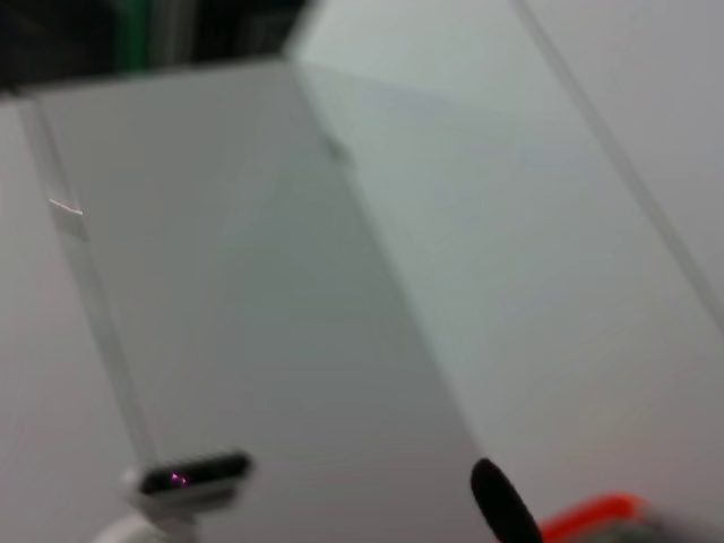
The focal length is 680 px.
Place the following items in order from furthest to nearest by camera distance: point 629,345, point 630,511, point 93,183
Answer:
point 93,183, point 629,345, point 630,511

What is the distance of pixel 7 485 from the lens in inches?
26.57

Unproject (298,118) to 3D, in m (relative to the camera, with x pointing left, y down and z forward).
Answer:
(0.108, -0.234, 1.034)

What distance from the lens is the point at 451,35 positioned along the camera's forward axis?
30.22 inches

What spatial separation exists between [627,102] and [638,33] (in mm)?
60

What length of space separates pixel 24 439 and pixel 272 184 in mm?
445

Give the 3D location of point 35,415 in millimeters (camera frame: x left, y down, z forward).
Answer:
(343, 147, 711)

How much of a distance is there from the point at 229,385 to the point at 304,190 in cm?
31.2

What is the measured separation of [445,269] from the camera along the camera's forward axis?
88.9 centimetres

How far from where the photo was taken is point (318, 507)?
78.5 cm

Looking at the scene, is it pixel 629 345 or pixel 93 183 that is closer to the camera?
pixel 629 345

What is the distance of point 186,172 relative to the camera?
909 millimetres

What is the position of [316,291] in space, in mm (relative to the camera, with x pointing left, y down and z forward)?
(71, 24, 910)

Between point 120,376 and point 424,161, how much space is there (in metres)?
0.44

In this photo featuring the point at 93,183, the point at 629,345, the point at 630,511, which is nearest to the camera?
the point at 630,511

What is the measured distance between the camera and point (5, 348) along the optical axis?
0.73 metres

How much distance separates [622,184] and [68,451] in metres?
0.61

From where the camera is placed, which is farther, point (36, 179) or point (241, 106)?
point (241, 106)

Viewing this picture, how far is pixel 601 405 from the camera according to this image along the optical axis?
73.0 cm

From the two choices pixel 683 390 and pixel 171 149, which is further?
pixel 171 149

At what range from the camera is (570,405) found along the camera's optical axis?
0.77 meters

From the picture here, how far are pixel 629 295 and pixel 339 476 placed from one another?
38.8 centimetres

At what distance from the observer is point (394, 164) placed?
3.001 feet
